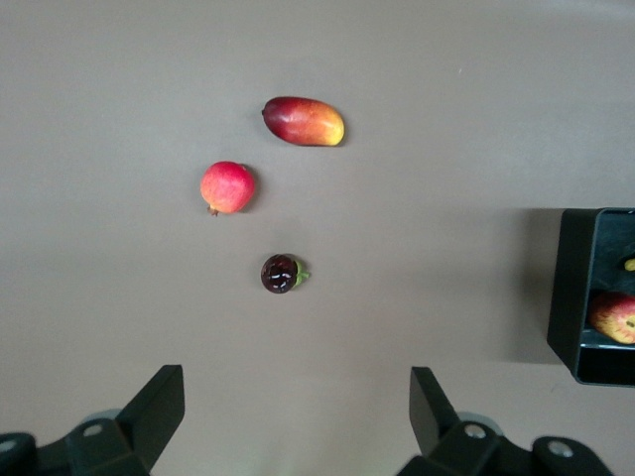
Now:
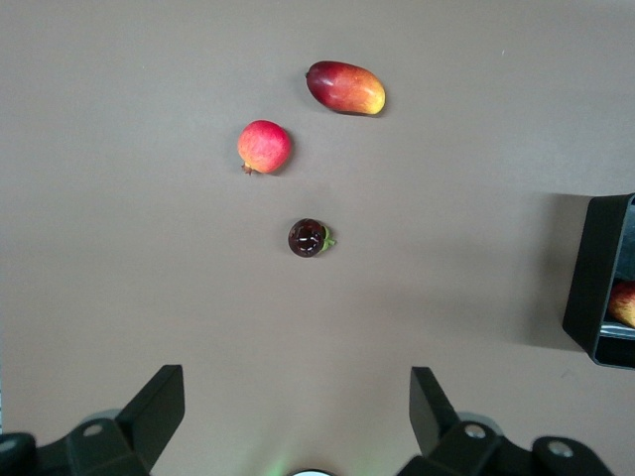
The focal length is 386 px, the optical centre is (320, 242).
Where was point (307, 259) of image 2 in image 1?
[281, 295]
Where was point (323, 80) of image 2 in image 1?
[279, 117]
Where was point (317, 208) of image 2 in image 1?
[287, 242]
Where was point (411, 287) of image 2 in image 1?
[390, 313]
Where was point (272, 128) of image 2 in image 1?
[232, 169]
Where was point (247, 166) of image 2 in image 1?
[212, 208]
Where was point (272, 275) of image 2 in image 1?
[250, 312]
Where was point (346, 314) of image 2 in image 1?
[328, 345]
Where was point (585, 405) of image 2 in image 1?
[578, 417]
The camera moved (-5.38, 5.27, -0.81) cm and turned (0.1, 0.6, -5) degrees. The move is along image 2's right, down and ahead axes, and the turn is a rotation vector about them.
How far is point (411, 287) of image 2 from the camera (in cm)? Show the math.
In image 1: (390, 313)
Lens distortion: small
With the camera's turn undone = (390, 313) rotated by (-0.1, -0.6, 5) degrees = (379, 319)
Disparity in x = 379 - 411 = -32 px
Pixels from centre = 379 - 320 = 59 px
Depth = (focal length * move right - pixels from centre * move ahead) / disparity = (386 * (-5.38) - 59 * (-0.81)) / (-32) = (-2076.68 - (-47.79)) / (-32) = -2028.89 / (-32) = 63.4 cm
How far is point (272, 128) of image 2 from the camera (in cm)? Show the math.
In image 1: (232, 169)
Lens distortion: small
With the camera's turn undone = (232, 169) rotated by (-0.1, -0.6, 5) degrees = (234, 162)
Disparity in x = 234 - 272 = -38 px
Pixels from centre = 234 - 320 = -86 px
Depth = (focal length * move right - pixels from centre * move ahead) / disparity = (386 * (-5.38) - (-86) * (-0.81)) / (-38) = (-2076.68 - 69.66) / (-38) = -2146.34 / (-38) = 56.5 cm
